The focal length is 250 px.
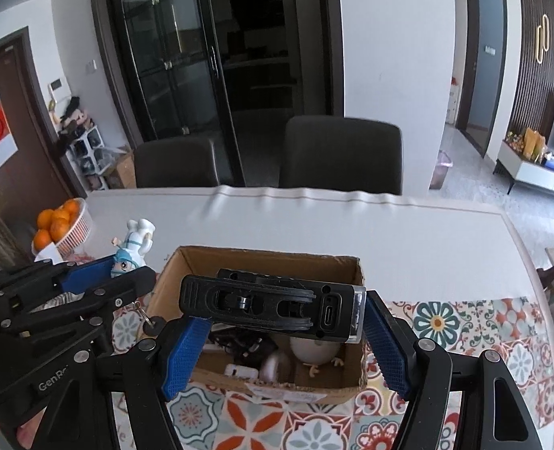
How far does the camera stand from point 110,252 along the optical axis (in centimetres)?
54.5

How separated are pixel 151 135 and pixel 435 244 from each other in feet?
6.428

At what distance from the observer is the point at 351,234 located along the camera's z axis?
497 millimetres

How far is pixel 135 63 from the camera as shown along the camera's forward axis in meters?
1.265

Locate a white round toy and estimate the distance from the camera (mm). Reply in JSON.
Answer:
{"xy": [315, 349], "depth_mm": 292}

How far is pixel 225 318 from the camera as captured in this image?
91 mm

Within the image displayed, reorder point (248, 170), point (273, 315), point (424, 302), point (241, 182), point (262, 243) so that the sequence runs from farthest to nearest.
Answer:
point (248, 170), point (241, 182), point (262, 243), point (424, 302), point (273, 315)

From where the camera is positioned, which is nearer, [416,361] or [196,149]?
[416,361]

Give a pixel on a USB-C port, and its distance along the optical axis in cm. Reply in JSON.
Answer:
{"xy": [329, 311], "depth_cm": 9.5}

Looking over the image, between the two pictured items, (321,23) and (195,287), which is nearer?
(195,287)

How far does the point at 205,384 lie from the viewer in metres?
0.308

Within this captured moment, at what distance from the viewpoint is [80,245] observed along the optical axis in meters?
0.570

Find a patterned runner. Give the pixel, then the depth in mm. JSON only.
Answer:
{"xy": [315, 436], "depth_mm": 239}

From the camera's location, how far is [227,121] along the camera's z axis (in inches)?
59.44

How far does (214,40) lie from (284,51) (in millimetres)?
2043

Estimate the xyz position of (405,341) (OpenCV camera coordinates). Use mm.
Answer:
(46, 42, 73)

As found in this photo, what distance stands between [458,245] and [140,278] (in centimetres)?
56.0

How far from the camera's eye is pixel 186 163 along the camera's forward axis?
0.719 m

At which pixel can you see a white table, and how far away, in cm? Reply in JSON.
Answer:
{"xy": [323, 223], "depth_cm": 52.9}

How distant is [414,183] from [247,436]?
1.609 meters

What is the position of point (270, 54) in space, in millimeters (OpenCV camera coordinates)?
(-110, -2284, 2746)

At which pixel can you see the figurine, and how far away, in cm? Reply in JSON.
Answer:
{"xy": [132, 249], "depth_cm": 15.1}
